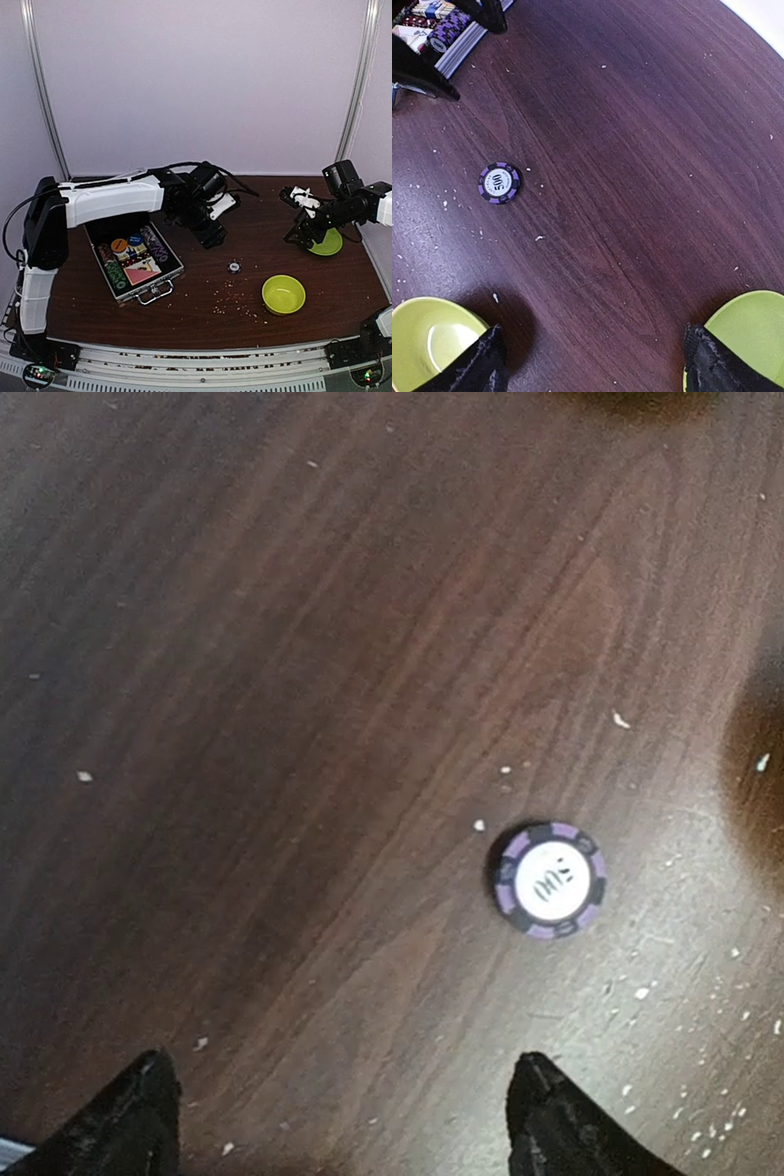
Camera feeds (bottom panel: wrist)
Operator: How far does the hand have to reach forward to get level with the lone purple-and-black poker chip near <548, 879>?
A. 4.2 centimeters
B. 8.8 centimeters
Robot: B
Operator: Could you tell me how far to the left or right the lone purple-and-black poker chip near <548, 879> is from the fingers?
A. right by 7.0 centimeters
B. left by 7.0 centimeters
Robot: A
